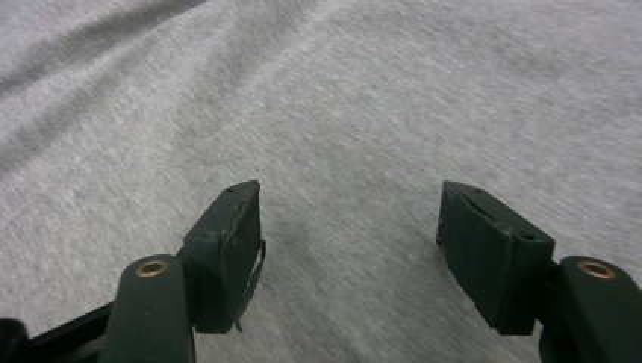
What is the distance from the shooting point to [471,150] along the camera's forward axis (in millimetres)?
124

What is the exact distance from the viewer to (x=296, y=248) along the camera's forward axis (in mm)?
112

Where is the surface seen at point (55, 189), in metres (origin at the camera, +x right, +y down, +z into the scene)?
(-0.106, 0.003, 0.131)

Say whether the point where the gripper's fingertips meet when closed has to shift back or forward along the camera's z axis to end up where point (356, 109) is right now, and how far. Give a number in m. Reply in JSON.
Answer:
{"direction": "forward", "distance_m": 0.024}

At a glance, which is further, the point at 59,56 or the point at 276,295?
the point at 59,56

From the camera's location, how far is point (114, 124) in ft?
0.471

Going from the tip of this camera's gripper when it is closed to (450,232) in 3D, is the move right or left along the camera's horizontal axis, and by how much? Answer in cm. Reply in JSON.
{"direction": "right", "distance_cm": 2.5}

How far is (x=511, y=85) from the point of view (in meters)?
0.136

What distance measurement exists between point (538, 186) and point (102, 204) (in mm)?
161

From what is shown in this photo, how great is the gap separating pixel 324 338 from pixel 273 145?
0.072 meters

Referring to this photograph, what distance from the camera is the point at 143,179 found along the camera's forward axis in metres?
0.129

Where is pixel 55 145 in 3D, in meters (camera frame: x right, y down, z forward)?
(-0.114, -0.015, 0.141)

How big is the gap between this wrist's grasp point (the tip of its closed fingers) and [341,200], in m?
0.007

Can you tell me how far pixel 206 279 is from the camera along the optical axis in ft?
0.212

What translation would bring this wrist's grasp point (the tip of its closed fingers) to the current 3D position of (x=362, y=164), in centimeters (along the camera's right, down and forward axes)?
(0.7, -1.3, 1.2)

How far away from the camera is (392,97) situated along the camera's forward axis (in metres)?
0.138

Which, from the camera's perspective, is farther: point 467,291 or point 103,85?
point 103,85

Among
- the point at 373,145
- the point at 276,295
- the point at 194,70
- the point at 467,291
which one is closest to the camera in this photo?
the point at 467,291

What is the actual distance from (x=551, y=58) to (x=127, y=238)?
0.186 metres

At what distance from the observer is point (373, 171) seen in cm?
12.3

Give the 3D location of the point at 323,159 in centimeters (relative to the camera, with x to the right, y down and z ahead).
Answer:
(0.1, -0.8, 12.7)

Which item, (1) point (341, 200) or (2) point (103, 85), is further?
(2) point (103, 85)

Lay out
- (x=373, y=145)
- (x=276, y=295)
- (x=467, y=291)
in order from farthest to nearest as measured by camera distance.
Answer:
(x=373, y=145) > (x=276, y=295) > (x=467, y=291)

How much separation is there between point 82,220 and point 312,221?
0.286 feet

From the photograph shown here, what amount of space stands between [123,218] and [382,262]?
96 mm

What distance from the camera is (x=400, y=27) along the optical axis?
6.07 inches
